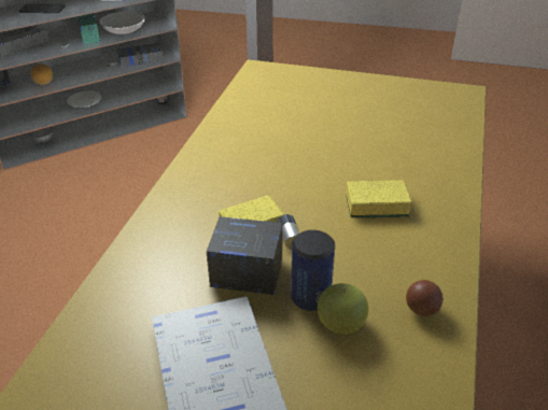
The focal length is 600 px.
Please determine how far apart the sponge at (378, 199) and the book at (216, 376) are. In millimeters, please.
478 mm

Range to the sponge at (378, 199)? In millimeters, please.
1141 mm

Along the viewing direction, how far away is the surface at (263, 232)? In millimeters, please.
996 mm

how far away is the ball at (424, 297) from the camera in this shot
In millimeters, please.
927 mm

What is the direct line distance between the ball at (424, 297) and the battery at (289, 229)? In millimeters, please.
272 mm

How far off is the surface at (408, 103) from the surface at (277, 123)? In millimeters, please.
336 mm

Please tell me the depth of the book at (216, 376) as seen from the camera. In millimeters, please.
842 mm

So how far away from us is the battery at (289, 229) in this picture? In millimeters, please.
1079 mm

